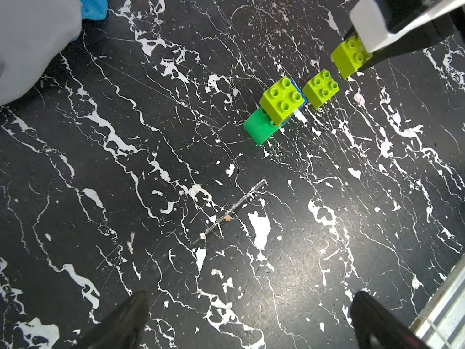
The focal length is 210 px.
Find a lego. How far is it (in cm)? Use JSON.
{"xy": [319, 89], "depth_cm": 23.8}
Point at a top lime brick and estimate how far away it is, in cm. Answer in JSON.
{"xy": [282, 99], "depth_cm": 20.8}
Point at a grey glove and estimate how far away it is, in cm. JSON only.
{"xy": [12, 34], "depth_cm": 20.0}
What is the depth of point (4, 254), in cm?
20.5
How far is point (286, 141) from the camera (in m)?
0.266
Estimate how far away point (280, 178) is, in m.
0.260
